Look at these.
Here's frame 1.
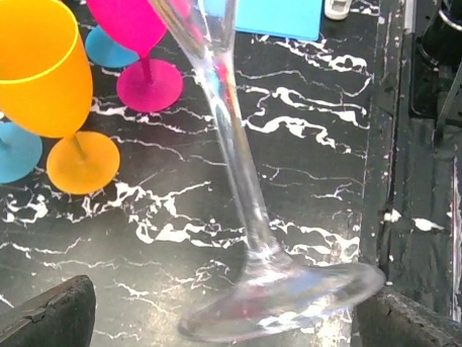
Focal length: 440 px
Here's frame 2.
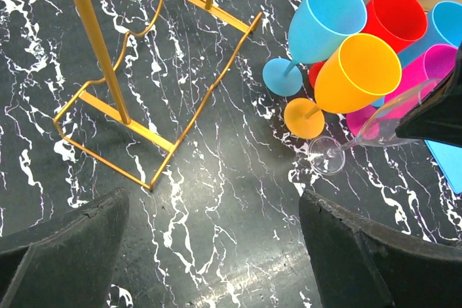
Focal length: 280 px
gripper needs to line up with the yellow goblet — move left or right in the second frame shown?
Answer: Right.
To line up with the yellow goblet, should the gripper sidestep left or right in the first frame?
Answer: Left.
